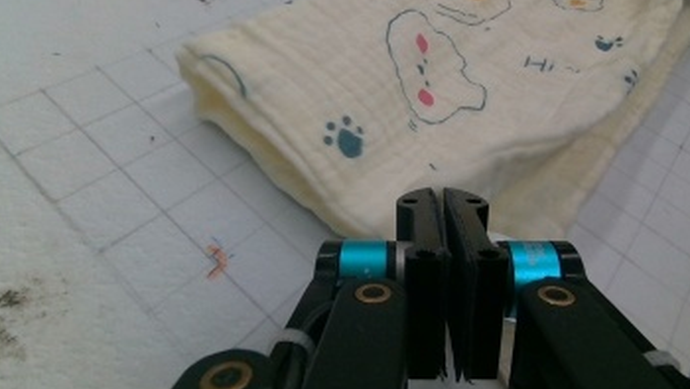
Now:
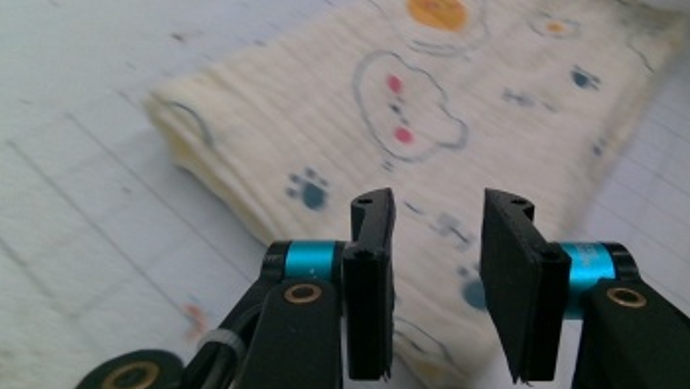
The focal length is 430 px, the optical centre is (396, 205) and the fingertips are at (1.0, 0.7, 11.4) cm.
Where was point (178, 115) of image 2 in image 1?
[212, 67]
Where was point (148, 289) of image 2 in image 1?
[172, 229]
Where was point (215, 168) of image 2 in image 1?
[250, 118]
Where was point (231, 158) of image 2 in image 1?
[266, 108]
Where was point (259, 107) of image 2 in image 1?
[292, 59]
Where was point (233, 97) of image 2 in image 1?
[265, 50]
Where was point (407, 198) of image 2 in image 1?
[430, 160]
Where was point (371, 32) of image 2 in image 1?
out of view
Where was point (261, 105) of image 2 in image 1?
[293, 57]
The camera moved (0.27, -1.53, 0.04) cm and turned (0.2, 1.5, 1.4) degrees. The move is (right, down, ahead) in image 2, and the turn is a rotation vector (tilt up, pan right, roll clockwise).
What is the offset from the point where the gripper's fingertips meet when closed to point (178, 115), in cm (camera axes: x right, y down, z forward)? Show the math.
Match in image 1: (212, 67)
Lens distortion: small
Without the rotation = (212, 67) rotated by (-0.2, -1.5, -1.4) degrees = (195, 72)
Parallax in y = 72 − 115 = -43 px
Pixels from centre = 72 − 205 = -133 px
Depth = (focal length × move down − pixels from centre × move ahead) ÷ parallax = (430 × (-1.53) − (-133) × 0.04) ÷ (-43) = (-657.9 − (-5.32)) ÷ (-43) = -652.58 ÷ (-43) = 15.2 cm
Right of the camera = (x − centre x) × depth ÷ focal length = (178 − 396) × 15.2 ÷ 430 = -7.7 cm
Down from the camera = (y − centre y) × depth ÷ focal length = (115 − 205) × 15.2 ÷ 430 = -3.2 cm
Offset = (right, down, depth) − fingertips = (-7.7, -3.2, 15.2) − (1.0, 0.7, 11.4) = (-8.7, -3.9, 3.8) cm
Would closing now pinch that exact spot? no
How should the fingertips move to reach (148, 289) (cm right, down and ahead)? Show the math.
Match in image 1: (172, 229)
Lens distortion: small
Without the rotation = (172, 229) rotated by (-0.2, -1.5, -1.4) degrees = (158, 237)
Parallax in y = 237 − 289 = -52 px
Pixels from centre = 237 − 205 = 32 px
Depth = (focal length × move down − pixels from centre × move ahead) ÷ parallax = (430 × (-1.53) − 32 × 0.04) ÷ (-52) = (-657.9 − 1.28) ÷ (-52) = -659.18 ÷ (-52) = 12.7 cm
Right of the camera = (x − centre x) × depth ÷ focal length = (148 − 396) × 12.7 ÷ 430 = -7.3 cm
Down from the camera = (y − centre y) × depth ÷ focal length = (289 − 205) × 12.7 ÷ 430 = 2.5 cm
Offset = (right, down, depth) − fingertips = (-7.3, 2.5, 12.7) − (1.0, 0.7, 11.4) = (-8.3, 1.8, 1.3) cm
Would closing now pinch that exact spot? no
